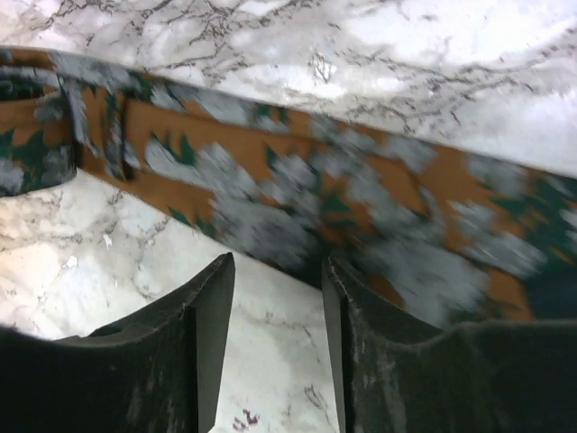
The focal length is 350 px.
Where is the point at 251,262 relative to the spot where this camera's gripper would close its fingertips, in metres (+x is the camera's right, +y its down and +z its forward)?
(-0.013, 0.001, 0.023)

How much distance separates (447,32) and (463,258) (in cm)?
8.0

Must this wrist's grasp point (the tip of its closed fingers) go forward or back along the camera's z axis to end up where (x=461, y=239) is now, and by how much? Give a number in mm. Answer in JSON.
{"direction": "back", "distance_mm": 21}

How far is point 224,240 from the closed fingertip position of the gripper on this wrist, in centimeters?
3.7

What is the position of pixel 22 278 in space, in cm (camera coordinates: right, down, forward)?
(-20.1, 4.4, 26.0)

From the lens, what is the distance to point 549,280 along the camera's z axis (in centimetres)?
12.0

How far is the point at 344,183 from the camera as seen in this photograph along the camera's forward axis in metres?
0.138

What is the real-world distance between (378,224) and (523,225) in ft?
0.161

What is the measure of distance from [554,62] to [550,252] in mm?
61

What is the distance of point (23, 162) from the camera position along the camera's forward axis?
17.0 cm

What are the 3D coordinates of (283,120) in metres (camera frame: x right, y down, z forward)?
(-0.003, -0.040, 0.145)

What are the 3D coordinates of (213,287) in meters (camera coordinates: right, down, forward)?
(-0.026, 0.022, 0.115)

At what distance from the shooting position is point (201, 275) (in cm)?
12.2

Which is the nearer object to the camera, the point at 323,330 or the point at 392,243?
the point at 392,243

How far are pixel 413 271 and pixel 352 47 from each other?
0.089 m

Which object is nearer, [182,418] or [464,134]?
[182,418]

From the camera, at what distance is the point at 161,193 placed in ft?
0.584

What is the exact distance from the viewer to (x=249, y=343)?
0.605 ft

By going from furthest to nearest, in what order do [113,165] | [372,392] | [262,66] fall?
[113,165] > [262,66] > [372,392]

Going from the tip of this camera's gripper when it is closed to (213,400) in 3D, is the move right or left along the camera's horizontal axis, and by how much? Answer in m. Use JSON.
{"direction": "left", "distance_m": 0.020}

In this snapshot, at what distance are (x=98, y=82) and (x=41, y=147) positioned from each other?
0.043m

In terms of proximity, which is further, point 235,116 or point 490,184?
point 235,116

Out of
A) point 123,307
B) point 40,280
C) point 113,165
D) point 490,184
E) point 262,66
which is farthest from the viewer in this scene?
point 40,280

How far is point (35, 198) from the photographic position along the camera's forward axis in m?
0.232

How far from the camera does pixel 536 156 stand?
116 millimetres

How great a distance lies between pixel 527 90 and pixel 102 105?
7.04 inches

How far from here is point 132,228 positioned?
20.1 centimetres
